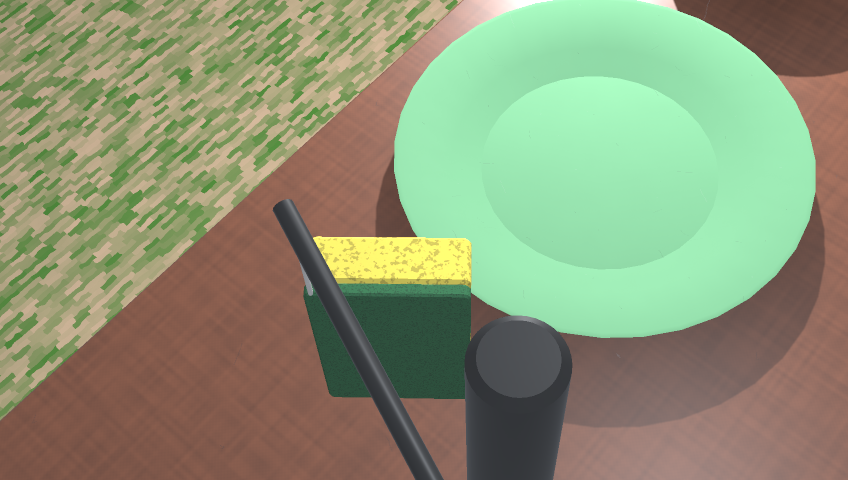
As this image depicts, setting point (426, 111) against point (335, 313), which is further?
point (426, 111)

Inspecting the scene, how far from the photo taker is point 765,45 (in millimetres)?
748

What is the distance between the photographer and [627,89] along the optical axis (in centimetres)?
72.8

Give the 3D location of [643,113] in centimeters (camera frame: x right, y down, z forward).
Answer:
(14.3, -8.2, 71.7)

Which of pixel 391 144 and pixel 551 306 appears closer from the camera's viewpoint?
pixel 551 306

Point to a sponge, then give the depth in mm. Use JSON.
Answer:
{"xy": [399, 313], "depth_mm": 470}

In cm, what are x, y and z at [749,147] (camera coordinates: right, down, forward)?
(20.5, -5.8, 69.2)

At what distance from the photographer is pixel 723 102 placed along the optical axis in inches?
28.02

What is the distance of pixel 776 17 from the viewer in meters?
0.76

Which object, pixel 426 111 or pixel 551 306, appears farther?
pixel 426 111

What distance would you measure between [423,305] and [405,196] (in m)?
0.21

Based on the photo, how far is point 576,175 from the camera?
27.33 inches

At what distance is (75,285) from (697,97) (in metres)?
1.14

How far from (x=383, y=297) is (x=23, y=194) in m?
1.39

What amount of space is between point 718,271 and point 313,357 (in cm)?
24.2

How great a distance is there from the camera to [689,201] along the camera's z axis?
2.233ft

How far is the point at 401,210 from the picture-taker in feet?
2.27

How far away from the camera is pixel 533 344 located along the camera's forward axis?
0.19m
